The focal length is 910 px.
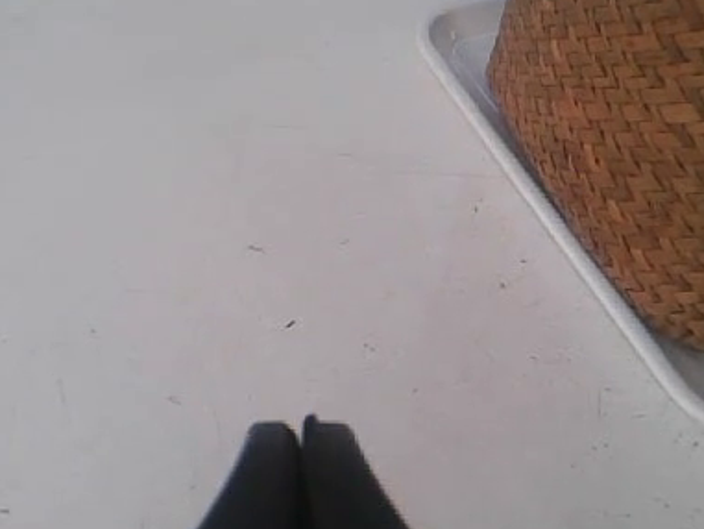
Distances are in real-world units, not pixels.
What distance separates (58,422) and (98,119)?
161 mm

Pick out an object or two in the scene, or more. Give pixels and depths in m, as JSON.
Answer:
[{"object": "bare white table", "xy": [71, 176], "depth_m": 0.383}]

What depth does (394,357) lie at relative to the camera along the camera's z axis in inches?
13.18

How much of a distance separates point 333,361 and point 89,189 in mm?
133

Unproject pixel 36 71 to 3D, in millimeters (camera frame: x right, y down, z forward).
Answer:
(-152, -93, 429)

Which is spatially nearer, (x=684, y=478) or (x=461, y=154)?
(x=684, y=478)

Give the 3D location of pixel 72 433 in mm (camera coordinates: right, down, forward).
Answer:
(-94, 57, 302)

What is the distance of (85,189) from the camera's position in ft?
1.244

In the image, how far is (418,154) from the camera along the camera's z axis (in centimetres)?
40.8

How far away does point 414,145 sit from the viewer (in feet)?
1.354

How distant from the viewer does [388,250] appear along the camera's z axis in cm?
36.9

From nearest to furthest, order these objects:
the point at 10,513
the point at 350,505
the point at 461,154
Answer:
1. the point at 350,505
2. the point at 10,513
3. the point at 461,154

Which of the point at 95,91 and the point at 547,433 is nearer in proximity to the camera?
the point at 547,433

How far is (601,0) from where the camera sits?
0.279 meters

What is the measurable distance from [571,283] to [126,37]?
0.250m

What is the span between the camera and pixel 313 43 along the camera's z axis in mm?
457

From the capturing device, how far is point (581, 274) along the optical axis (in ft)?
1.185

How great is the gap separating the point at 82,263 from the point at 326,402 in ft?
0.372
